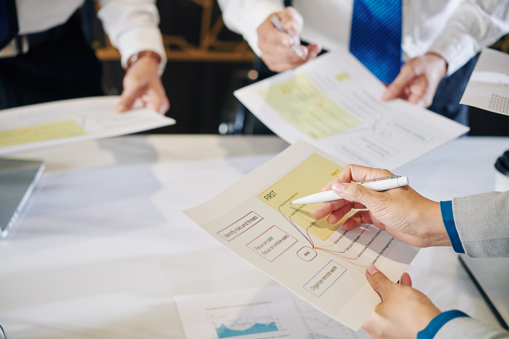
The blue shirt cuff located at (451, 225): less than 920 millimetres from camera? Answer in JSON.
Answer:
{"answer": true}
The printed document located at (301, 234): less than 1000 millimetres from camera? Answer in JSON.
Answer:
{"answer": true}
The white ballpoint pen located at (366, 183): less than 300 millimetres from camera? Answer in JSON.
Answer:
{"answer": false}
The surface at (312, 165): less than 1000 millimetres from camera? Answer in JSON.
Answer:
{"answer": true}
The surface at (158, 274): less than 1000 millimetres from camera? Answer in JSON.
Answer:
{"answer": true}
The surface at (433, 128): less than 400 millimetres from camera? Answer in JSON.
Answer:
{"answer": false}
